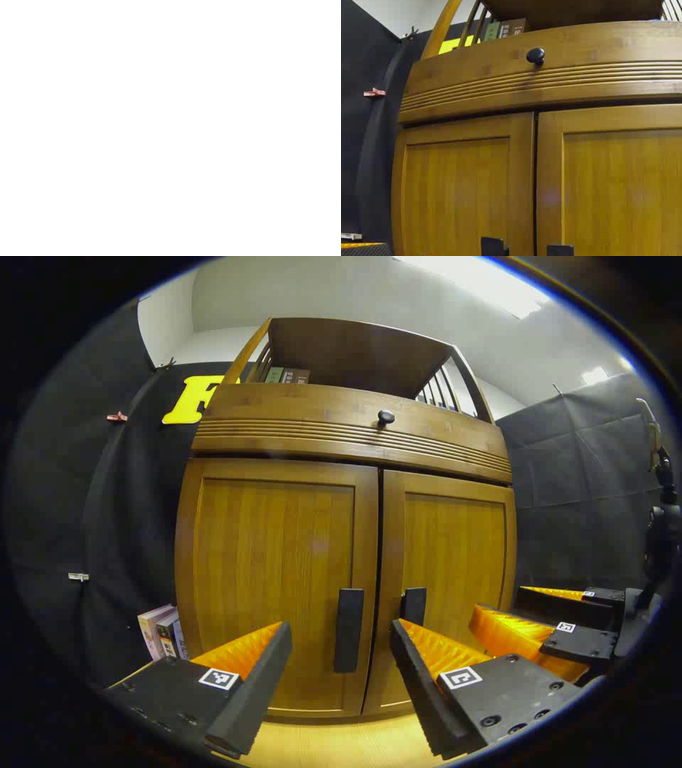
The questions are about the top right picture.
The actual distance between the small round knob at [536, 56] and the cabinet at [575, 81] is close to 7 centimeters.
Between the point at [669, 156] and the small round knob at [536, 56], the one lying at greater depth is the small round knob at [536, 56].
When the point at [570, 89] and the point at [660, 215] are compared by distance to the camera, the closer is the point at [660, 215].
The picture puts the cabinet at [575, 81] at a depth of 32 centimeters.
